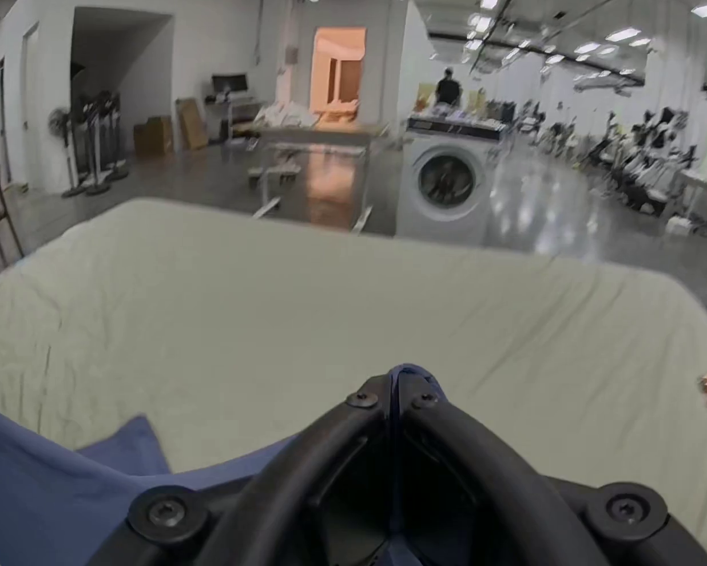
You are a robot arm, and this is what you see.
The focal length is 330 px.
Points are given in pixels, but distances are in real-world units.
Going straight from the point at (439, 370) to the point at (338, 14) covers 7.37 metres.
Seen from the camera, the point at (451, 114) lies at a depth of 1.80 metres.
The point at (180, 360) and the point at (474, 23) differ in depth, and the closer of them is the point at (180, 360).
Looking through the camera, the point at (544, 7) is about 4.88 metres away.
The Euclidean distance from the point at (602, 46) to the point at (544, 7) measures 1.77 metres.
Between the point at (338, 14) and the point at (439, 370), the lens is nearest to the point at (439, 370).
The distance from the camera to the point at (602, 46) is 4.64 metres.
